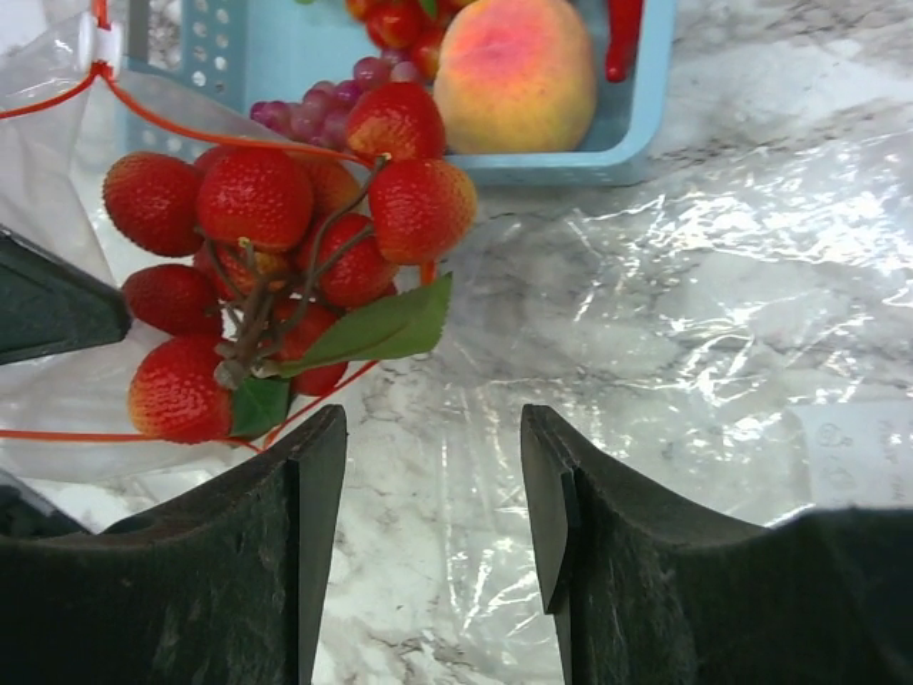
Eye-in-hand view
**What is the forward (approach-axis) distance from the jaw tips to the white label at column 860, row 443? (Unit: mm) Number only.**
40

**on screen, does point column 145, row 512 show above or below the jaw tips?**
Below

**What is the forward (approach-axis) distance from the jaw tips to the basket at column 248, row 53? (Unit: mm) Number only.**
312

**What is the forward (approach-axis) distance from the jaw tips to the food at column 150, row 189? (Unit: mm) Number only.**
88

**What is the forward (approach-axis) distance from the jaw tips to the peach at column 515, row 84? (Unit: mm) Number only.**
148

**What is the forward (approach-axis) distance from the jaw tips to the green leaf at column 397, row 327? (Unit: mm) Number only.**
51

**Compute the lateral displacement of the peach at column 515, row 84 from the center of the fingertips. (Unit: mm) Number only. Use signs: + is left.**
-32

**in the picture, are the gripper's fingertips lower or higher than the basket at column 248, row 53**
Lower

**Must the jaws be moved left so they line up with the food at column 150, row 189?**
Yep

